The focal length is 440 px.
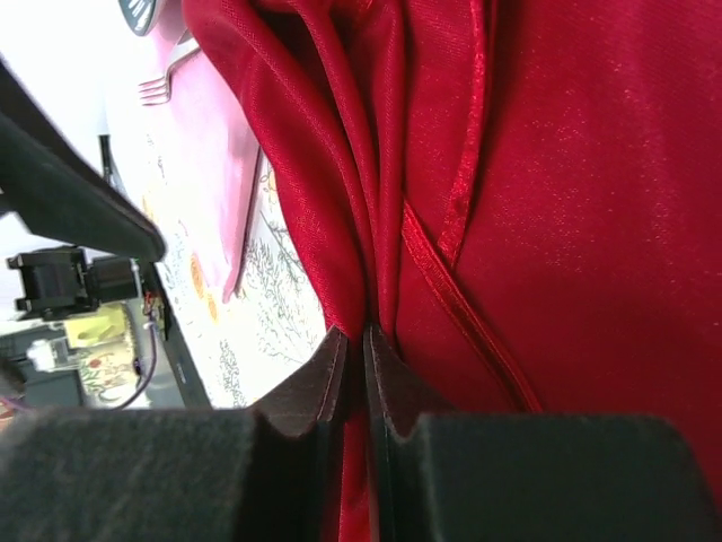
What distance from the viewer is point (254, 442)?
33mm

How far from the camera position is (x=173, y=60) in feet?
0.947

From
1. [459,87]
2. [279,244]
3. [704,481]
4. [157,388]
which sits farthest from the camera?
[157,388]

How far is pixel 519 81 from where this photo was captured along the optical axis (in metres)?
0.093

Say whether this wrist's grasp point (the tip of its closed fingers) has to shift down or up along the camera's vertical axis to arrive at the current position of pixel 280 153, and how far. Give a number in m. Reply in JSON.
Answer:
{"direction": "up", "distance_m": 0.058}

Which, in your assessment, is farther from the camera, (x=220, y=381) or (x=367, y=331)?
(x=220, y=381)

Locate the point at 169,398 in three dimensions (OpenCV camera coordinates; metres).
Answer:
(-0.271, 0.172, 0.624)

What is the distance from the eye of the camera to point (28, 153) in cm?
14.6

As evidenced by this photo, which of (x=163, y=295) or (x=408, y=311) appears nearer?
(x=408, y=311)

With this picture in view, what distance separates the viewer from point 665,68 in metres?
0.072

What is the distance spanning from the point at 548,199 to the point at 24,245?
0.942m

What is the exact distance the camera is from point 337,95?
0.420 feet

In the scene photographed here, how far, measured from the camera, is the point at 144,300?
0.576 metres

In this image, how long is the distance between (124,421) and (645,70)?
0.297ft

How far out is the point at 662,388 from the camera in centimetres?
8.2

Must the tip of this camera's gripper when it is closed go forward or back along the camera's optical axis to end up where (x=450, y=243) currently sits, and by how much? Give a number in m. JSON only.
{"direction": "back", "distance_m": 0.033}

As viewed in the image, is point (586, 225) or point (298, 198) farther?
point (298, 198)

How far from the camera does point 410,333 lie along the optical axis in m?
0.133

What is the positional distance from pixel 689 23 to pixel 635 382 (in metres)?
0.063

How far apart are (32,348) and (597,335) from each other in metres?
1.176

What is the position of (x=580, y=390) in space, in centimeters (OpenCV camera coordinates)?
(4.8, 2.5, 9.6)

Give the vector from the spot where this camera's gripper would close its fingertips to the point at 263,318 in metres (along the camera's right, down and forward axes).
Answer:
(-0.055, 0.006, 0.108)

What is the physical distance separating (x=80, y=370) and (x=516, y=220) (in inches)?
43.48

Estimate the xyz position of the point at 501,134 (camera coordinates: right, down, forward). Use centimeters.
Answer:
(3.2, -3.2, 10.0)

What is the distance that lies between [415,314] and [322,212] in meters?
0.042

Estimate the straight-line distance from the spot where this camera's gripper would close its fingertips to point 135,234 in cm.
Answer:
8.5

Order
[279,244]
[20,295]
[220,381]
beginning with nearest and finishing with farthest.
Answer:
[279,244] → [220,381] → [20,295]
